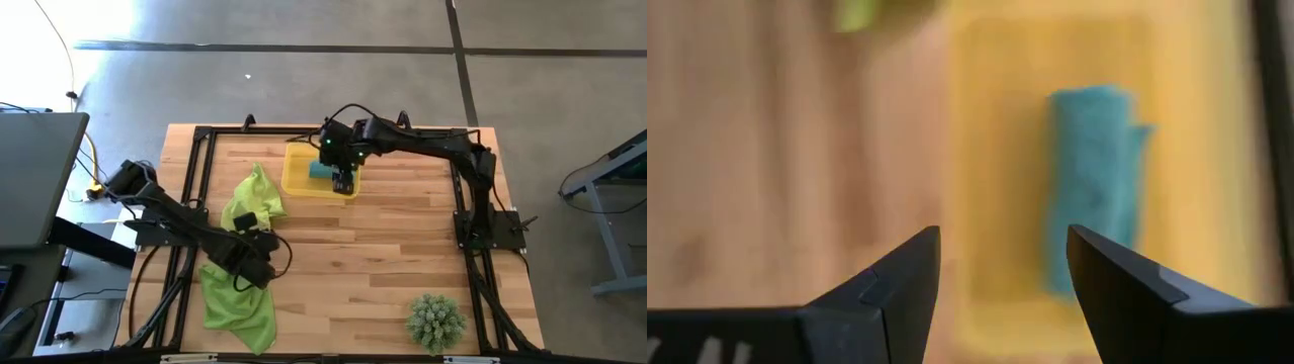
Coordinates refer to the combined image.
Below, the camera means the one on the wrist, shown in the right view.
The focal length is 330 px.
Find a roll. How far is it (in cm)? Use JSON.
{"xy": [1091, 182], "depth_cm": 23.3}
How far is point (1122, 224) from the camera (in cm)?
23.7
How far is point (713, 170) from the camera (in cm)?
25.9
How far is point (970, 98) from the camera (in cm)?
26.6
